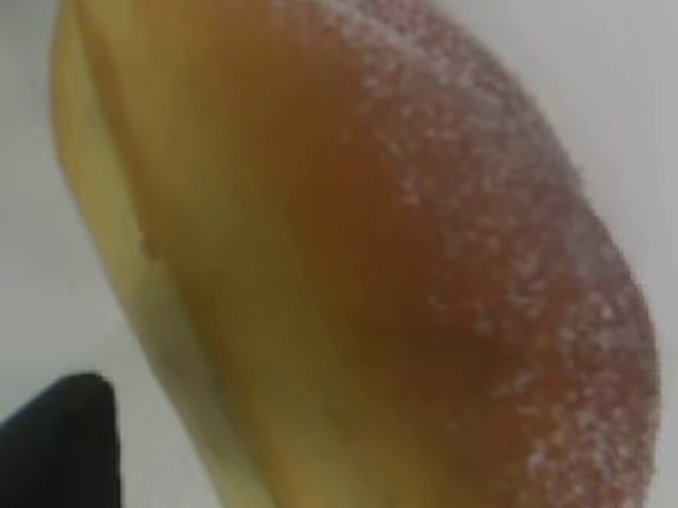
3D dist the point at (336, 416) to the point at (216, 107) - 4 centimeters
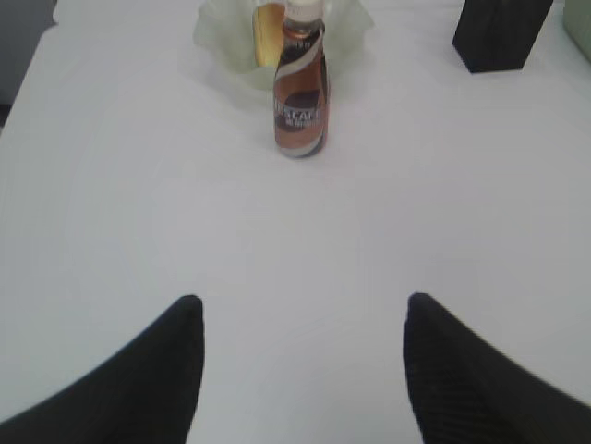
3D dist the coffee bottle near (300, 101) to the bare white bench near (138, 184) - 18 centimeters
